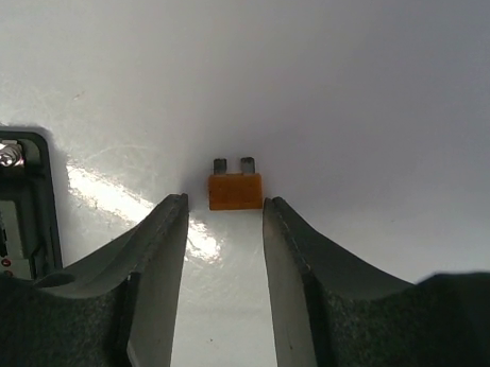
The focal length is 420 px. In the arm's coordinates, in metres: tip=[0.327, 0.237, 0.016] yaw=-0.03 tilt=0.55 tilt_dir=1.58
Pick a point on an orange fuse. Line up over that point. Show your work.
Orange fuse: at (233, 191)
Going straight down, the gripper lands at: (216, 204)
Offset right in the image: about 0.006 m
Offset up in the image: about 0.005 m
Image right, in the arm's axes = (cos(yaw), sin(yaw)) = (cos(-0.03), sin(-0.03)) = (1.000, -0.030)
Image up, in the arm's axes = (-sin(yaw), cos(yaw)) = (0.030, 1.000)
Move = offset right * image right + offset up * image up = 0.006 * (1.000, -0.030) + 0.005 * (0.030, 1.000) = (0.006, 0.005) m
Target = tip + move = (0.327, 0.237) + (0.006, 0.005) = (0.333, 0.242) m
Distance to move = sqrt(0.006^2 + 0.005^2) = 0.008 m
Already lined up (within 0.02 m)? 0.008 < 0.02, so yes
